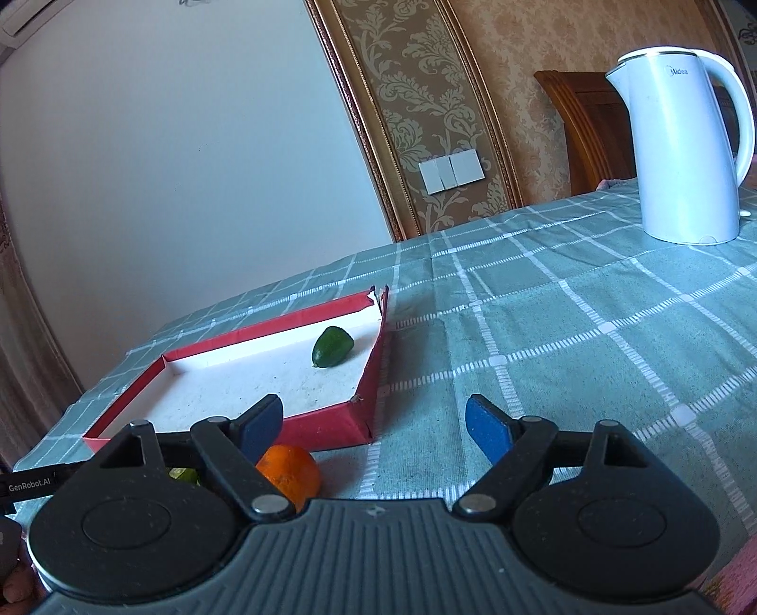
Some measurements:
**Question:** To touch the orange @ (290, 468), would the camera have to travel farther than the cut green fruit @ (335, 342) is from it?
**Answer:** no

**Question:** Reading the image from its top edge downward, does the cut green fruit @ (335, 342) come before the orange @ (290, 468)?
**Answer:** yes

